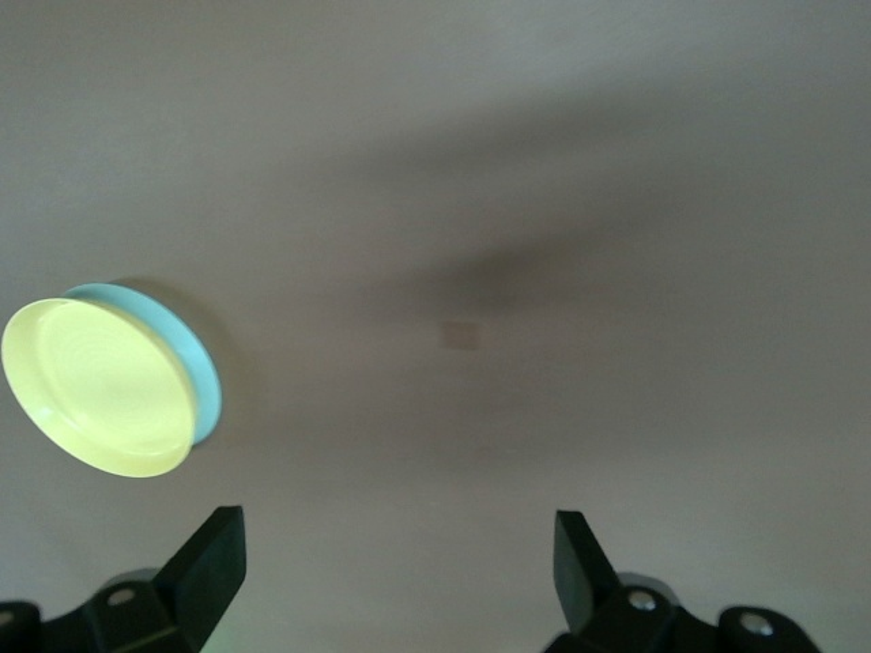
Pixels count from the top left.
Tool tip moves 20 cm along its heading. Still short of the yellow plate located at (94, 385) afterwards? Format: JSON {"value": true}
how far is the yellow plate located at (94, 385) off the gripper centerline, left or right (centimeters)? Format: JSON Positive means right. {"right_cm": -30.8}
